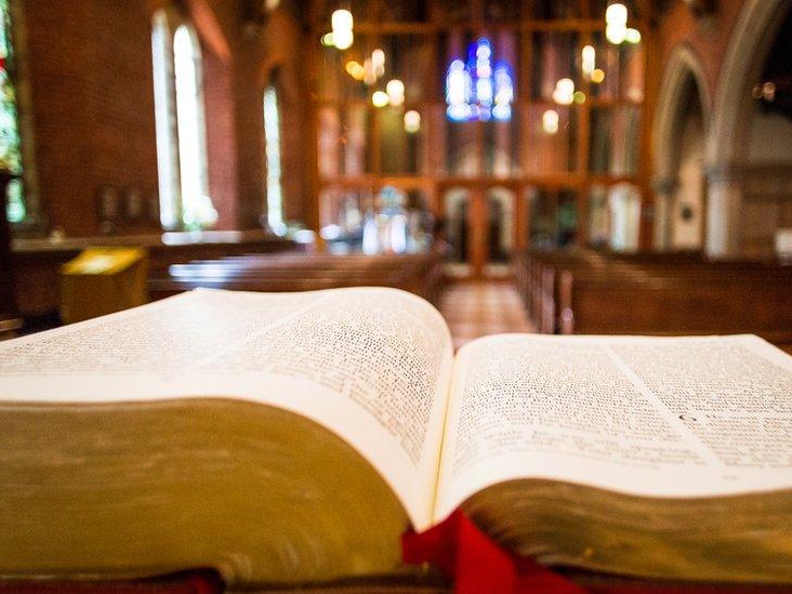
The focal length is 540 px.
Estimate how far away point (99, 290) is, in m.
1.03
